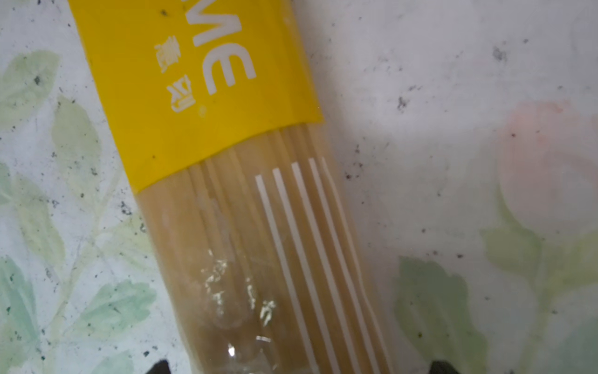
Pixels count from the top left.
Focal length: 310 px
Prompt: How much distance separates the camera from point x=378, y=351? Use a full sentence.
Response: The estimated depth of point x=378, y=351 from the camera is 90 millimetres.

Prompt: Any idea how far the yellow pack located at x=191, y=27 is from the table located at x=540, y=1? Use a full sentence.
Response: distance from the yellow pack located at x=191, y=27 to the table located at x=540, y=1 is roughly 115 millimetres

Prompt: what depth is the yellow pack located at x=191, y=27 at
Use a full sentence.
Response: The yellow pack located at x=191, y=27 has a depth from the camera of 97 millimetres.

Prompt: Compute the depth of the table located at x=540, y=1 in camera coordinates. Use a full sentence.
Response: By my estimate, the table located at x=540, y=1 is 107 millimetres from the camera.

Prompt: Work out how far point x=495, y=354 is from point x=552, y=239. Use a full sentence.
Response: The direct distance between point x=495, y=354 and point x=552, y=239 works out to 43 millimetres.

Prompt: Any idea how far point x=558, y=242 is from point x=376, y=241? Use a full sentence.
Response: The distance of point x=558, y=242 from point x=376, y=241 is about 60 millimetres.

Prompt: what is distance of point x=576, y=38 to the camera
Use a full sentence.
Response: Point x=576, y=38 is at a depth of 105 millimetres.

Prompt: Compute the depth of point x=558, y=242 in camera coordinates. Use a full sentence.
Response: The distance between the lens and point x=558, y=242 is 105 millimetres.

